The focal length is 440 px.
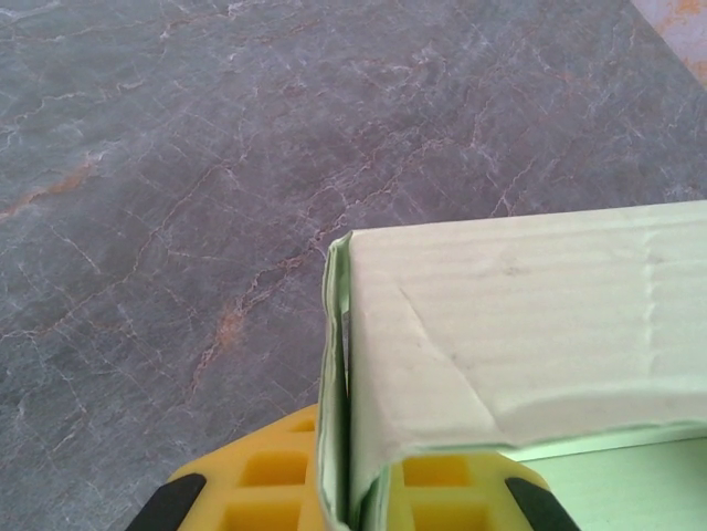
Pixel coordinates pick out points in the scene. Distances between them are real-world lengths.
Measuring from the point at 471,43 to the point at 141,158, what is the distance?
0.903 feet

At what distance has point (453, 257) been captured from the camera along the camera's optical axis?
2.51 inches

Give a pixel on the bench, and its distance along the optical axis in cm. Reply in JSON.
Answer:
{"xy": [167, 167], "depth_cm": 21.7}

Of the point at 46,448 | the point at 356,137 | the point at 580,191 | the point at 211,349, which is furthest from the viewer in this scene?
the point at 580,191

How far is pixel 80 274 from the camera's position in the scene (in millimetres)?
184

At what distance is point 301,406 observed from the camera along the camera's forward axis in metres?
0.19

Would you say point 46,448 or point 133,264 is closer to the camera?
point 46,448

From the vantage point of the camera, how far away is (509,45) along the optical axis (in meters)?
0.37

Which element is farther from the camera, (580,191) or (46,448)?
(580,191)

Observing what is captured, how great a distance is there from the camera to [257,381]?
0.19m

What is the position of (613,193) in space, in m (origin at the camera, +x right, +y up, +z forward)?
(0.207, 0.057, 0.336)

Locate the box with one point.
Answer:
(531, 321)

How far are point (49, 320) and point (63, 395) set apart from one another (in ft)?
0.10

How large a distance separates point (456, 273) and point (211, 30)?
0.876 ft

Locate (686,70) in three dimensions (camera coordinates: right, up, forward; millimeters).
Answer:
(368, 213, 469)

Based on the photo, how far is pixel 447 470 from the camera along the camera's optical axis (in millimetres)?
69

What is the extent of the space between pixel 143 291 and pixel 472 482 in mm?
169

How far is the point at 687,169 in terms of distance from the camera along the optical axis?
0.39m

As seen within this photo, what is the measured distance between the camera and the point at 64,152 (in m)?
0.20
